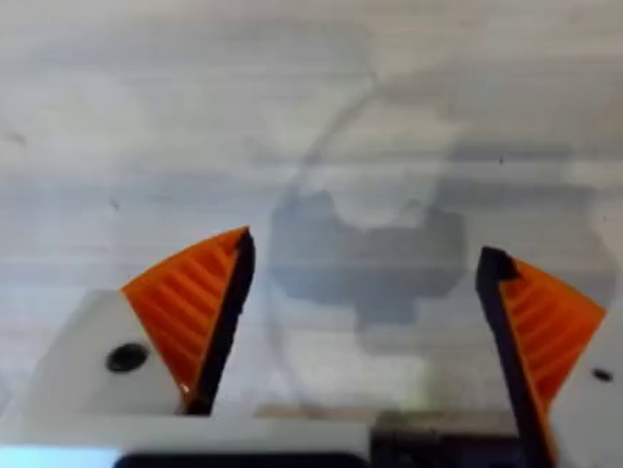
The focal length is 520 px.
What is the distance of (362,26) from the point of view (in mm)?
258

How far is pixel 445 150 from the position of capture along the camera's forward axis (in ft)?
0.87

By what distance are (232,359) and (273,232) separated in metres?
0.08

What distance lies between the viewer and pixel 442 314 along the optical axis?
283 mm

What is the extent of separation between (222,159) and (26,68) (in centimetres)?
11.8

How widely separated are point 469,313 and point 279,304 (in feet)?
0.35

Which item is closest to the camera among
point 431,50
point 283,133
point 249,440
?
point 249,440

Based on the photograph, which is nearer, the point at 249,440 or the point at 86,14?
the point at 249,440

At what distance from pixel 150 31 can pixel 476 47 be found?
0.17 meters

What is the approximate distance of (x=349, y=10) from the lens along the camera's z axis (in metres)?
0.26

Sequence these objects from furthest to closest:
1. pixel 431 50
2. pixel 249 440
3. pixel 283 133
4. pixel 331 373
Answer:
pixel 331 373 → pixel 283 133 → pixel 431 50 → pixel 249 440

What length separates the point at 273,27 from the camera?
0.873ft

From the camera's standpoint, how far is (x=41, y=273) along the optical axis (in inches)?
12.65

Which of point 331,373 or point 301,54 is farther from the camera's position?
point 331,373

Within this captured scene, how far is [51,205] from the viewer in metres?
0.31

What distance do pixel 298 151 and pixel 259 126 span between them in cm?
2.5

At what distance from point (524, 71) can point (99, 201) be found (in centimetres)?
24.1

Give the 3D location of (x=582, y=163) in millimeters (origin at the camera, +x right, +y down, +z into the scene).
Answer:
(139, -36, 253)

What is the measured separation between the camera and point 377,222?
0.28m

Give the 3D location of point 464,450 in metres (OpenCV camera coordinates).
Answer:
(0.085, 0.121, 0.283)

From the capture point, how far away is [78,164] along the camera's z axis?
30.2cm

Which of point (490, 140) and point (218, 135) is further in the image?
point (218, 135)

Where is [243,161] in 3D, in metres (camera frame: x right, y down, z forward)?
(-0.036, -0.039, 0.285)
